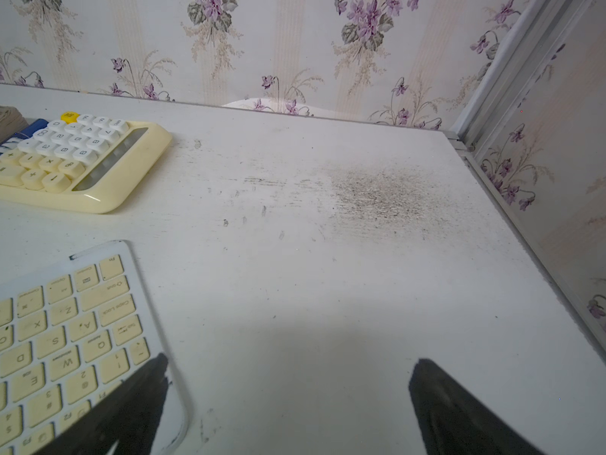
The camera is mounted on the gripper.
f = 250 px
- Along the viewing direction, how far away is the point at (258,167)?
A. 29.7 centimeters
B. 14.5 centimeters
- A
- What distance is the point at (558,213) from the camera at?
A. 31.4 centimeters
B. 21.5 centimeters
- A
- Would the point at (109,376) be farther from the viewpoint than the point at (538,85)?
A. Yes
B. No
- B
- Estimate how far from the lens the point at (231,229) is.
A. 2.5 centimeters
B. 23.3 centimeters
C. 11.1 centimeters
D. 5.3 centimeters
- B
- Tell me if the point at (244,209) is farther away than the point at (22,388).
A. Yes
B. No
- A
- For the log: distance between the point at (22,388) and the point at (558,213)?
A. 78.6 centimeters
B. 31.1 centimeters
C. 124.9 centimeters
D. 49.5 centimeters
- D
